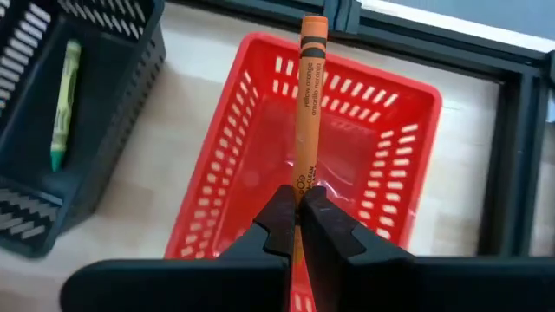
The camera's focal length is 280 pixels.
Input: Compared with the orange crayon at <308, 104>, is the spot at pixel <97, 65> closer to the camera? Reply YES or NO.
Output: NO
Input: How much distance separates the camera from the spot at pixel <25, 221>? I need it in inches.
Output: Approximately 6.2 inches
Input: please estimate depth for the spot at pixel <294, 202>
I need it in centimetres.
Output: Approximately 9.2 centimetres
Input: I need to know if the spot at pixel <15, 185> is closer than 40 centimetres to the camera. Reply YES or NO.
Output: YES
